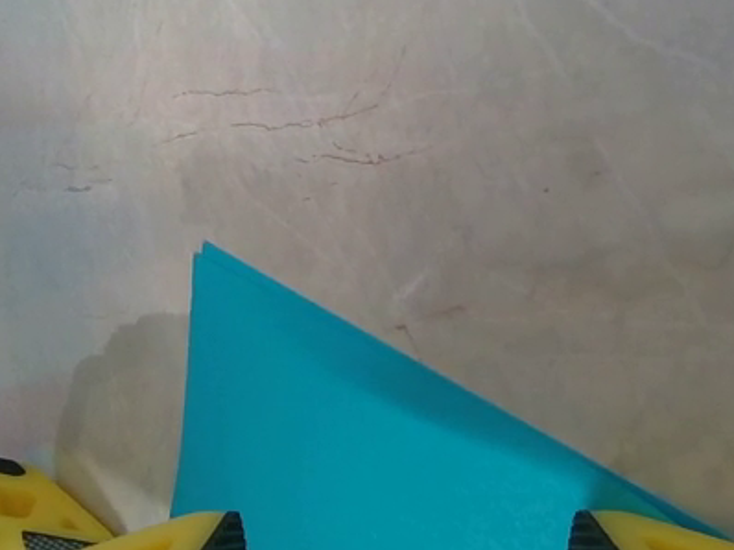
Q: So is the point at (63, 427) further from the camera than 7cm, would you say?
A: yep
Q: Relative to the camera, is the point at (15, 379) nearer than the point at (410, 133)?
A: nope
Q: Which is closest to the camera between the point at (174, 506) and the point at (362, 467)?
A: point at (362, 467)
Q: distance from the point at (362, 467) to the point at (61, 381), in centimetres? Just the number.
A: 9
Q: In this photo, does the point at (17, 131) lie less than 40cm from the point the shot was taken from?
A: yep
